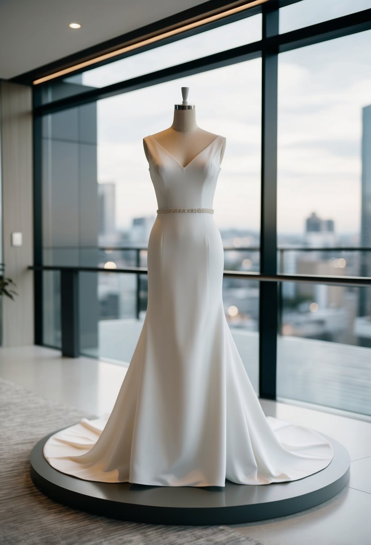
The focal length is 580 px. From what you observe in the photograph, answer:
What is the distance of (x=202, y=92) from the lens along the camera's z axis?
520cm

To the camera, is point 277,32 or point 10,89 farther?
point 10,89

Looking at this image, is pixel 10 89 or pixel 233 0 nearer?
pixel 233 0

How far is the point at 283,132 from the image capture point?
6.80 meters

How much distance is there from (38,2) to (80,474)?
10.8ft

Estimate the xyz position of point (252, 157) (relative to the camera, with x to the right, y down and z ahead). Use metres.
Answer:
(0.79, -1.35, 6.82)

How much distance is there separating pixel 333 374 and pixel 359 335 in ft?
3.84

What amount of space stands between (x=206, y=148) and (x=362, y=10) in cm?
166

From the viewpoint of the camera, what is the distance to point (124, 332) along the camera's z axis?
533cm

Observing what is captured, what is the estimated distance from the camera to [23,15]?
4309 millimetres

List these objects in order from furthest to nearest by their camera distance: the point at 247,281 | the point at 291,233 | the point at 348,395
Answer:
the point at 291,233 > the point at 247,281 > the point at 348,395

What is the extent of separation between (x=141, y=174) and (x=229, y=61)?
7.01 ft

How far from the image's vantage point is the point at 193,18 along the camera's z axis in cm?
427

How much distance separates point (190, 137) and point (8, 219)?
4.13 meters

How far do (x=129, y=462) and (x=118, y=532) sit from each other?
1.25ft

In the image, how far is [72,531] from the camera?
2.08m

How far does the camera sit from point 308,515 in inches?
87.5

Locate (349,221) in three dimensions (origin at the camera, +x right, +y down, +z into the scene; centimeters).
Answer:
(181, -57, 637)

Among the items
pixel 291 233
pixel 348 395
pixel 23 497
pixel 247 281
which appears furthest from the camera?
pixel 291 233

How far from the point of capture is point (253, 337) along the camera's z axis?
13.9 ft

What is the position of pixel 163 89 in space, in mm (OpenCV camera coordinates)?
(-209, -1746, 5508)

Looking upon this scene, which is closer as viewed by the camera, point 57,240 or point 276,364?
point 276,364

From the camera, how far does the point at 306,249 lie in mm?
5590
